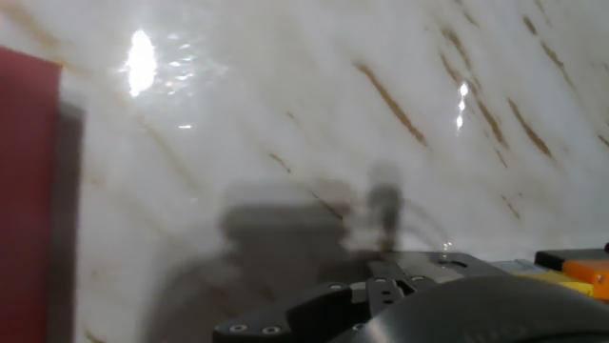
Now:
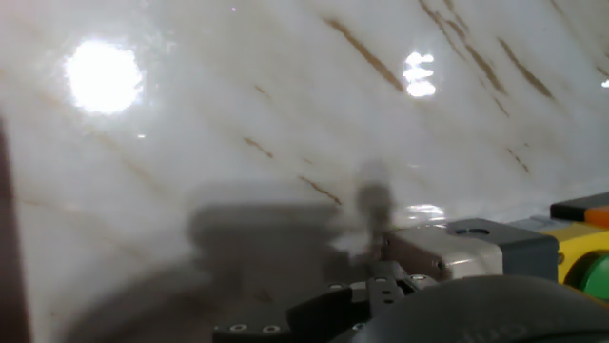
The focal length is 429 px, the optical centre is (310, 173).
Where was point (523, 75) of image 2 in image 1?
[527, 133]
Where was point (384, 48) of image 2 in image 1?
[403, 93]
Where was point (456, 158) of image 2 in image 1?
[453, 198]
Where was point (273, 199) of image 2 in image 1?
[287, 208]
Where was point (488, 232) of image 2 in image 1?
[466, 266]
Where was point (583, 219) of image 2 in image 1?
[560, 269]
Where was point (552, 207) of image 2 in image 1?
[537, 254]
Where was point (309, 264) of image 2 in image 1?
[309, 268]
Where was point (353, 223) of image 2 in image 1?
[352, 239]
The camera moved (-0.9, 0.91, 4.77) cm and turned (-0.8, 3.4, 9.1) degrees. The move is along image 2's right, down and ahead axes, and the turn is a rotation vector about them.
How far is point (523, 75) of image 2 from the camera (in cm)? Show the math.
Match in image 1: (527, 133)
Lens distortion: small
Without the rotation = (527, 133) rotated by (0.8, -3.4, -9.1) degrees = (487, 97)
Shift in x = 487 − 523 = -36 px
Pixels from centre = 487 − 310 = 177 px
Depth = (focal length × move right − pixels from centre × move ahead) ÷ shift = (429 × (-0.9) − 177 × 4.77) ÷ (-36) = (-386.1 − 844.29) ÷ (-36) = -1230.39 ÷ (-36) = 34.2 cm
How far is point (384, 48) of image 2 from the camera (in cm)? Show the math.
Match in image 1: (403, 93)
Lens distortion: small
Without the rotation = (403, 93) rotated by (0.8, -3.4, -9.1) degrees = (363, 76)
Shift in y = 76 − 48 = 28 px
Pixels from centre = 76 − 173 = -97 px
Depth = (focal length × move down − pixels from centre × move ahead) ÷ shift = (429 × 0.91 − (-97) × 4.77) ÷ 28 = (390.39 − (-462.69)) ÷ 28 = 853.08 ÷ 28 = 30.5 cm
